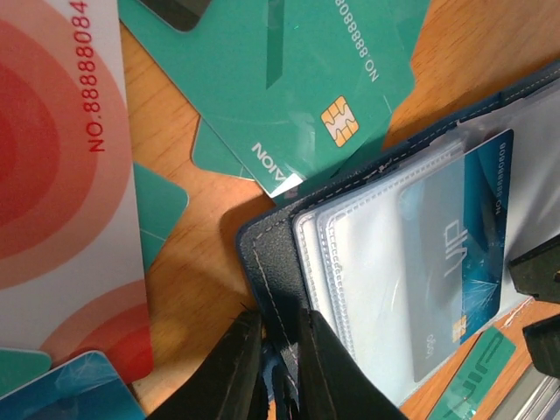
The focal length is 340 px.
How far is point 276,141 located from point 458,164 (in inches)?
2.30

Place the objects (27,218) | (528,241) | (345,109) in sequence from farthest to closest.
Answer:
1. (528,241)
2. (345,109)
3. (27,218)

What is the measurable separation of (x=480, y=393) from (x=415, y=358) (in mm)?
115

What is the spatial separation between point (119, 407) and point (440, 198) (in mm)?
103

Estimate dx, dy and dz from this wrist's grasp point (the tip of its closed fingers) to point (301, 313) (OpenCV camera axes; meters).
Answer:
(0.006, -0.006, -0.007)

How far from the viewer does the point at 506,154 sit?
0.11 meters

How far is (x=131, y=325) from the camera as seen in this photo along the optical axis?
77 mm

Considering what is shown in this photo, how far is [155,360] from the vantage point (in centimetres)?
8.5

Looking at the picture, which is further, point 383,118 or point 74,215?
point 383,118

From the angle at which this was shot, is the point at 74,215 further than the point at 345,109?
No

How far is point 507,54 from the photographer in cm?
11.7

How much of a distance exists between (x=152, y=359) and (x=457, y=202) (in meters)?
0.10

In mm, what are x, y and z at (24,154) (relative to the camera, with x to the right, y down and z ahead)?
(-43, -9, 57)

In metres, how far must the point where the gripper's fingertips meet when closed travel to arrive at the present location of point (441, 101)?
0.09

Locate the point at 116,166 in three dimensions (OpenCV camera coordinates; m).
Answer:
(-0.031, -0.008, 0.065)

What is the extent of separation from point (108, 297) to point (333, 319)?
0.06m

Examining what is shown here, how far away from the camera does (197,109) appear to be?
0.229 ft

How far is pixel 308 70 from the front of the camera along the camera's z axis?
0.260ft

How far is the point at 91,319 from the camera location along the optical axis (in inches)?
2.84

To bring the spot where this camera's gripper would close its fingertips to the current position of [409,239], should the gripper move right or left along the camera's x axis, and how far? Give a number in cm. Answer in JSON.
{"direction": "right", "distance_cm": 3.8}

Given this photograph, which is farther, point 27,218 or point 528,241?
point 528,241

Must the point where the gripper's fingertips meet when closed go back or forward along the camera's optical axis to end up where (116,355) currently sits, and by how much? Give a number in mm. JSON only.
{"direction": "back", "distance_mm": 18}

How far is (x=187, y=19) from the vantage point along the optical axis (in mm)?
62

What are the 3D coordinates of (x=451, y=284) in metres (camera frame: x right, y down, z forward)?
(0.063, 0.028, 0.122)

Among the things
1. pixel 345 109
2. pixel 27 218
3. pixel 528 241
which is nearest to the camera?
pixel 27 218

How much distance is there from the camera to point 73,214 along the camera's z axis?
6.4 centimetres

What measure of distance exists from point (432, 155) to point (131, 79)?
0.258 ft
